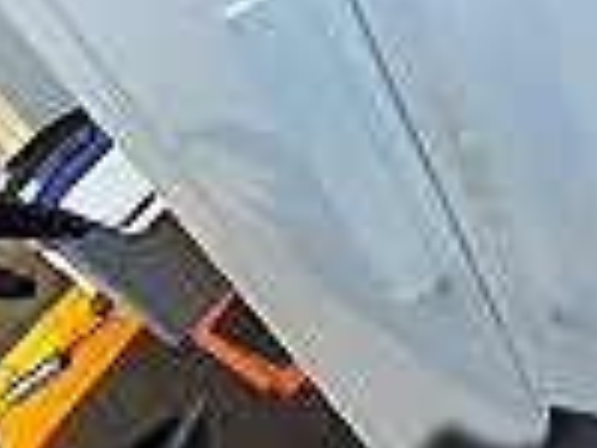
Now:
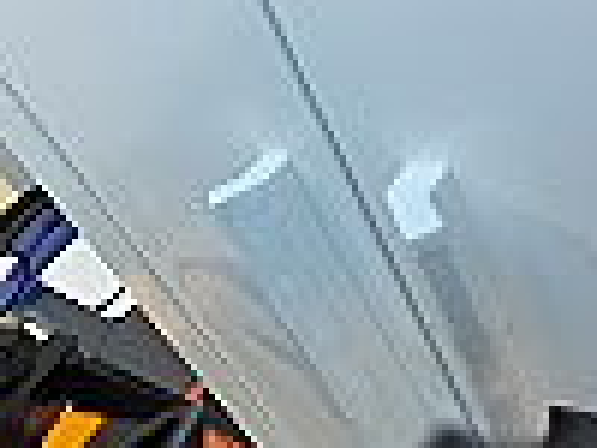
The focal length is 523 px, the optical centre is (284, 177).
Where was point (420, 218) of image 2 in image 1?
out of view
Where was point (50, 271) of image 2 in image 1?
[73, 196]
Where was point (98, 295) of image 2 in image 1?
[122, 211]
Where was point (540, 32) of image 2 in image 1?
out of view
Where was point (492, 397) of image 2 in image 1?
[466, 169]
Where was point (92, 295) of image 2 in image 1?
[117, 213]
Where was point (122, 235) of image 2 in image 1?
[140, 117]
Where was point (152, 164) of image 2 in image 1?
[167, 21]
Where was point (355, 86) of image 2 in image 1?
out of view
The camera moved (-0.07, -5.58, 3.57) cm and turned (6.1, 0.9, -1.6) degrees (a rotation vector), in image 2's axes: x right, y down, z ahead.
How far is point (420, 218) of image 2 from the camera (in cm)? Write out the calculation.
In image 1: out of view, so can't triangulate
Depth ≈ 13.7 cm
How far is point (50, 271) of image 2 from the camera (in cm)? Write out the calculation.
In image 1: (73, 196)
Lens distortion: small
With the camera's turn undone = (73, 196) rotated by (-6.1, -0.9, 1.6) degrees = (60, 246)
Parallax in y = 246 - 271 = -25 px
Pixels from centre = 246 - 177 = 69 px
Depth = (focal length × move down - pixels from centre × move ahead) / parallax = (523 × (-5.58) - 69 × 3.57) / (-25) = (-2918.34 - 246.33) / (-25) = -3164.67 / (-25) = 126.6 cm
